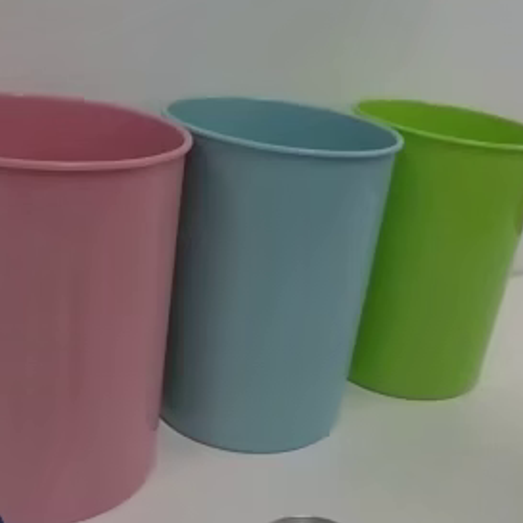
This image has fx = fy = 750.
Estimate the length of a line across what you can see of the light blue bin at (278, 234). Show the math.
Physical span: about 26.5 cm
Edge pixels: (278, 451), (285, 105)
Apparent span = sqrt((285 - 278)^2 + (451 - 105)^2) = 346 px
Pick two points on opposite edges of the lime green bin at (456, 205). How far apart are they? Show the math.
Physical span: about 26.5 cm
Edge pixels: (447, 398), (453, 107)
Apparent span = sqrt((453 - 447)^2 + (398 - 107)^2) = 291 px
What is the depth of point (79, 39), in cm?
50.2
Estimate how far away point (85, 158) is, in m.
0.495
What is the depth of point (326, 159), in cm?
45.1
